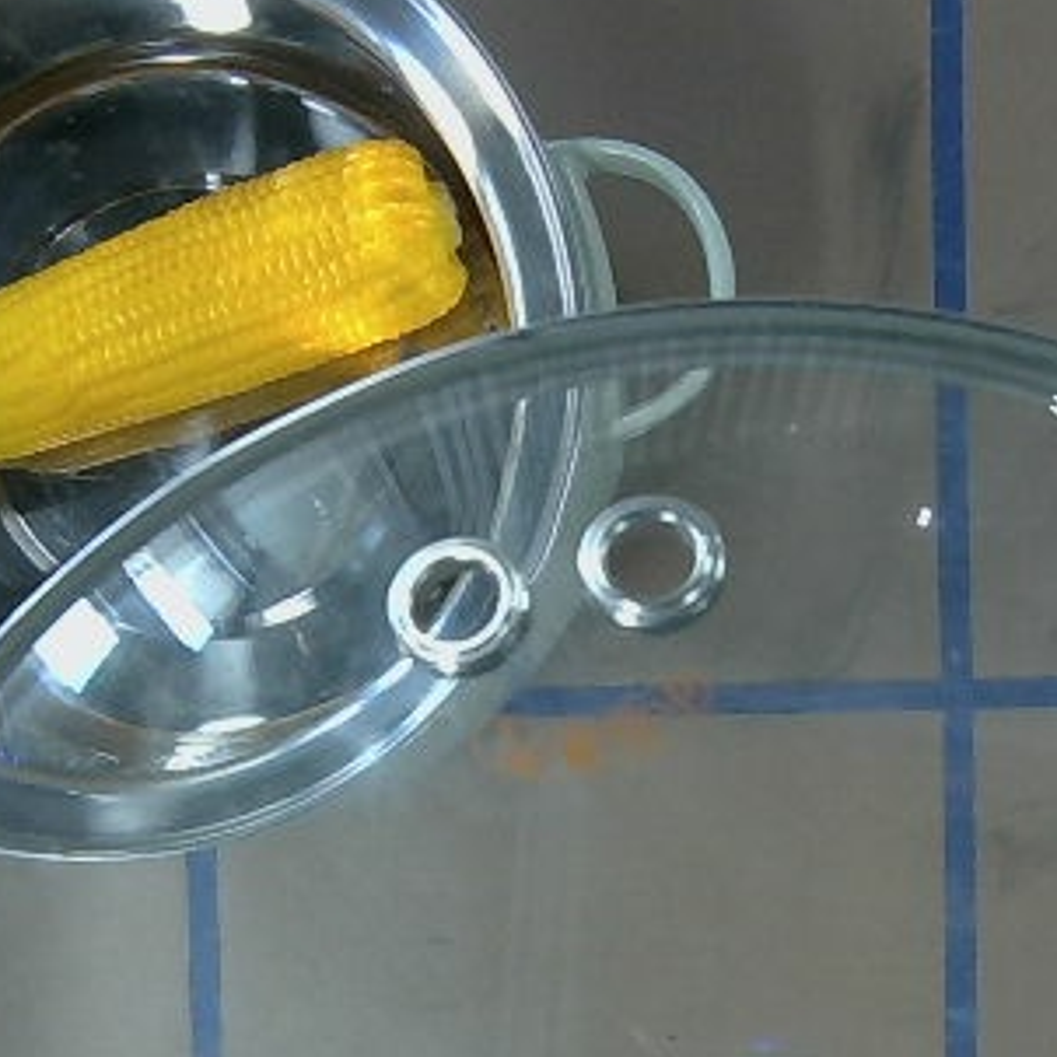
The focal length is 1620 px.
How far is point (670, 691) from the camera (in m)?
0.499
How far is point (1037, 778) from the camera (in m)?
0.499
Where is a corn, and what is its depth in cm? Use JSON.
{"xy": [299, 267], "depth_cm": 41.8}
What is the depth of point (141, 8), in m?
0.418
